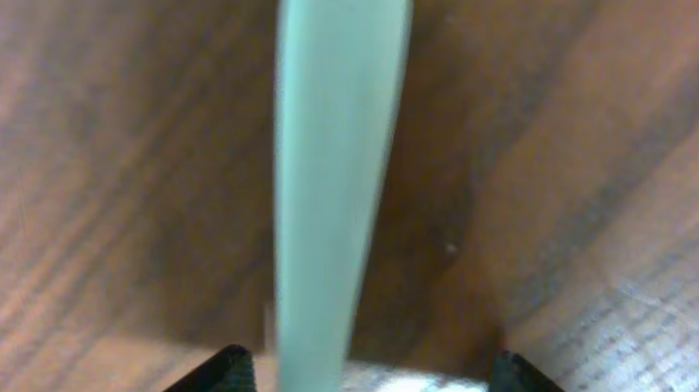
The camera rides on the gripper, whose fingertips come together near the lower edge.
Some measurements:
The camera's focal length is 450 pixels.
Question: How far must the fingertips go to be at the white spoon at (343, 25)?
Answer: approximately 72 millimeters

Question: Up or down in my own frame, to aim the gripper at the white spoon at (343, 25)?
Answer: up

